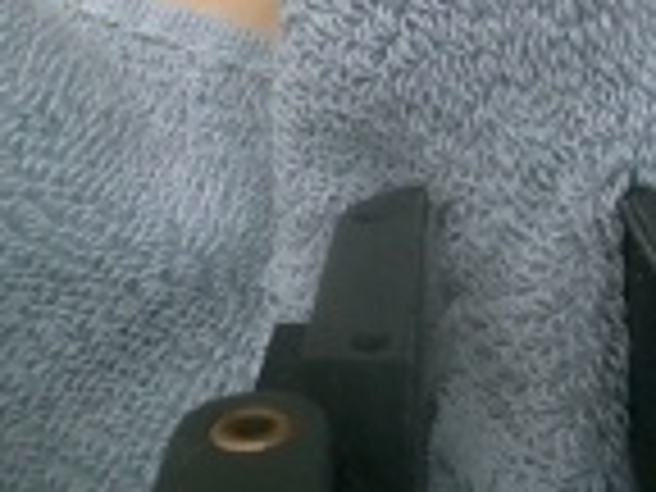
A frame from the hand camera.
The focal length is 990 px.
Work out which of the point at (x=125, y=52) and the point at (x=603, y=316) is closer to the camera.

The point at (x=603, y=316).

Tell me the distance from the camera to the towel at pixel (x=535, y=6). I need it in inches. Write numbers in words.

Four inches.

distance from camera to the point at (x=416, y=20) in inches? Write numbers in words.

Four inches.

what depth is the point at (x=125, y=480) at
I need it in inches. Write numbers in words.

Four inches.

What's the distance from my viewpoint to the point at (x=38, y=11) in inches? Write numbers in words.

Five inches.

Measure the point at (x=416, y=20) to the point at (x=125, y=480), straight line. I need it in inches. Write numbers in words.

Two inches.

